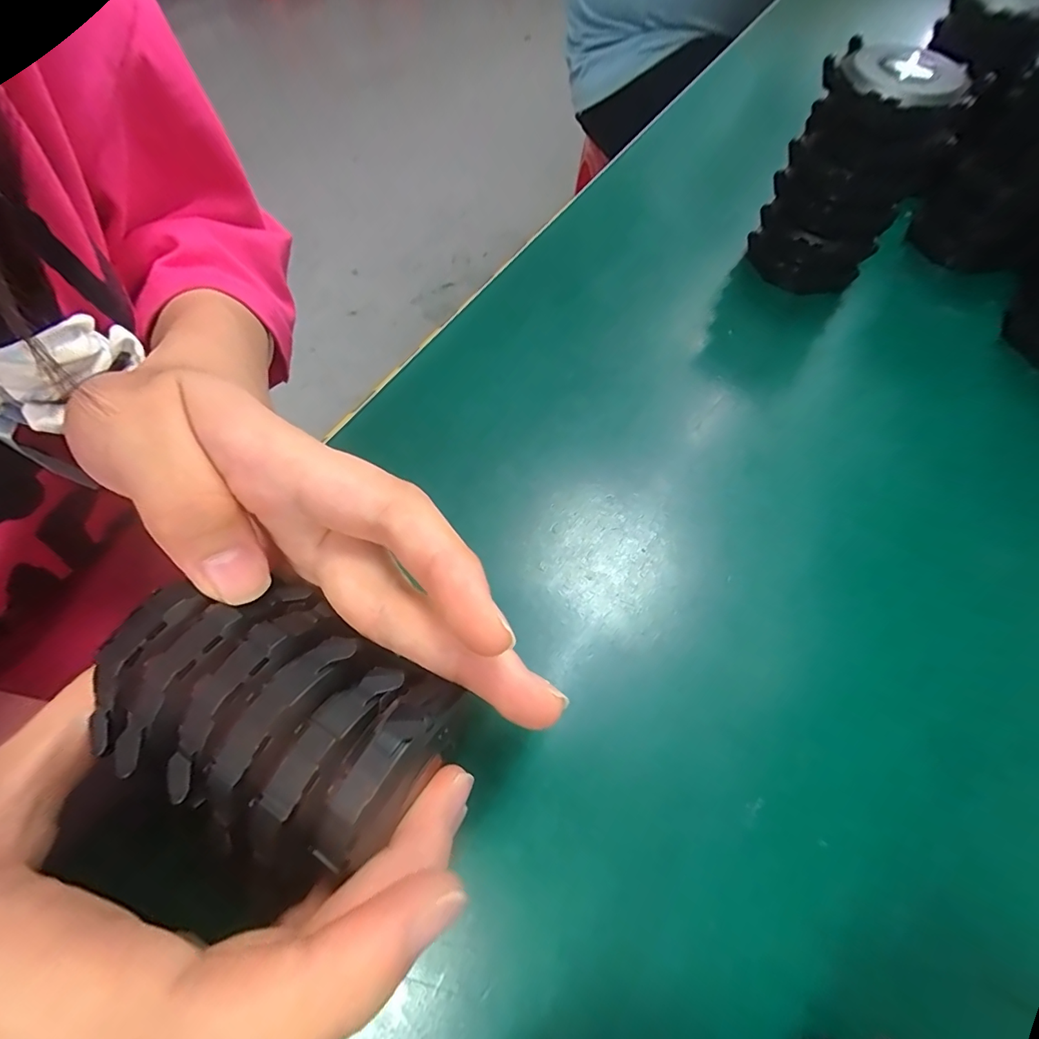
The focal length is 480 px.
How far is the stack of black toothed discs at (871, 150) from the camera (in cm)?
21.1
